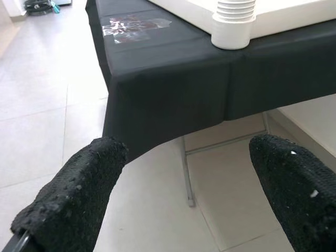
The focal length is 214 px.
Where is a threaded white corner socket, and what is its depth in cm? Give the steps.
Position in the image: (233, 23)
Edge pixels: (213, 24), (252, 24)
Apparent size = 252 - 213 = 39 px
Real size ≈ 5.1 cm
Depth = focal length × real size / apparent size = 214 × 5.1 / 39 = 28.0 cm
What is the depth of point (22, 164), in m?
1.09
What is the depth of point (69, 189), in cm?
6.0
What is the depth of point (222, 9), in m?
0.27
